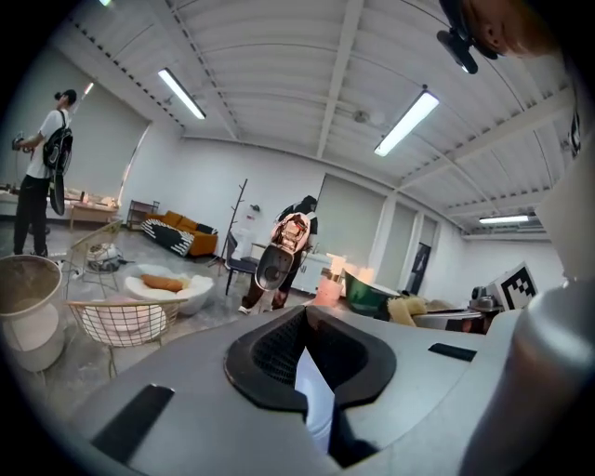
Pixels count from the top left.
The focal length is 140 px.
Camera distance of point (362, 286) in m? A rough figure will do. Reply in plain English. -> The camera sees point (362, 286) at a depth of 2.2 m.
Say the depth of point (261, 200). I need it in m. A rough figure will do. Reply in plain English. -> Point (261, 200) sits 2.9 m from the camera.
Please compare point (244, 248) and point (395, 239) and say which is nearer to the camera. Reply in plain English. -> Between point (244, 248) and point (395, 239), the one more in the foreground is point (244, 248).
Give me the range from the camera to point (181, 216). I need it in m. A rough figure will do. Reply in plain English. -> The distance from the camera to point (181, 216) is 2.7 m.
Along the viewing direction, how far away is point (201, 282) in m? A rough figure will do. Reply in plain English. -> Point (201, 282) appears at a camera distance of 1.3 m.
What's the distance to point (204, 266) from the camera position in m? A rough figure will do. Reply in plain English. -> The camera is separated from point (204, 266) by 2.2 m.
